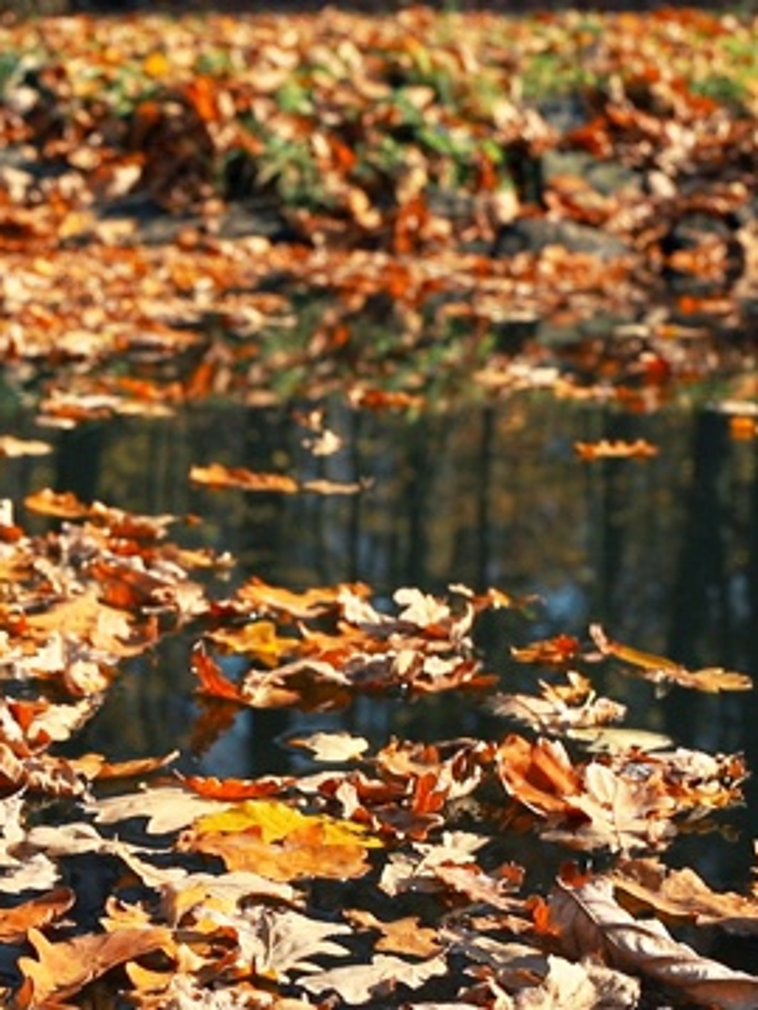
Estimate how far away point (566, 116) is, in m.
11.219
